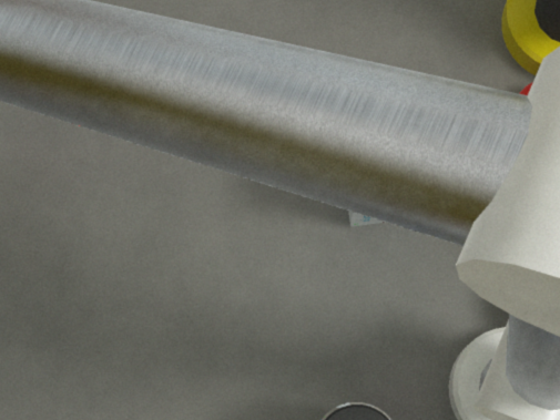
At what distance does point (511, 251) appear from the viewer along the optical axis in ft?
0.962

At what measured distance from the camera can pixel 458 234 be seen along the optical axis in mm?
335

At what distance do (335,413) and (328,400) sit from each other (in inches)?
5.72

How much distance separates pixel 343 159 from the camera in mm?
346

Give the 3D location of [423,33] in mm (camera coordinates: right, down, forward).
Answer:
(138, -170, 902)

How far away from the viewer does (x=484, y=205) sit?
0.319 meters

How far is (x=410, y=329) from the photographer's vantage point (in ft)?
2.716

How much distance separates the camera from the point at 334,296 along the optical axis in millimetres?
839

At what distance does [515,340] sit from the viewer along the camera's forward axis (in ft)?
1.638

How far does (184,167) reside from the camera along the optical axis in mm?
878

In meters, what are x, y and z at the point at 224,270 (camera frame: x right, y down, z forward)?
(-0.050, 0.055, 0.850)

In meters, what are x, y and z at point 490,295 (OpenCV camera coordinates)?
(0.077, 0.031, 0.340)

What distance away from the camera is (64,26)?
42.5 centimetres
